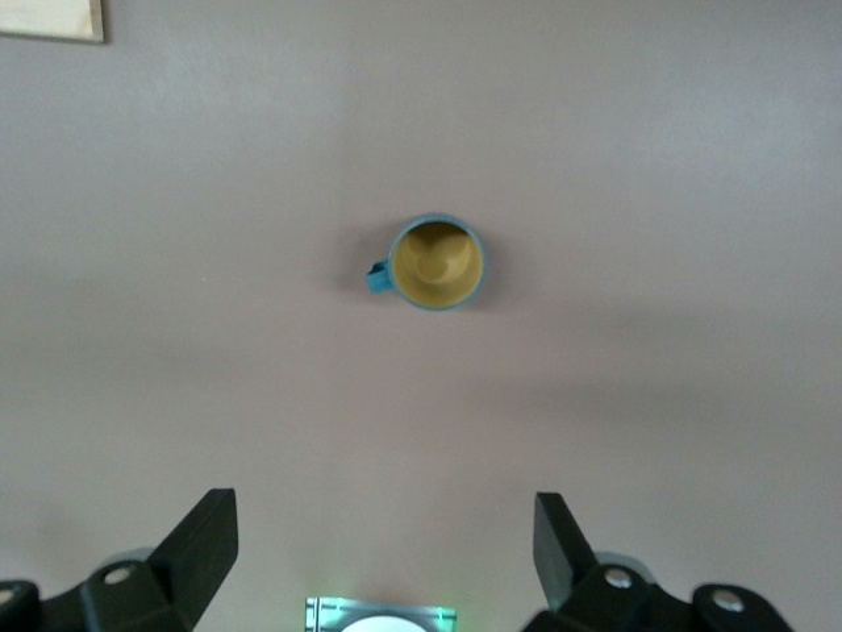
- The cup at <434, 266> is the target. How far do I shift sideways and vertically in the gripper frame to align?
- right by 2.5 centimetres, up by 7.0 centimetres
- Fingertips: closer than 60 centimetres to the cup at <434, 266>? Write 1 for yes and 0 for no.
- 1
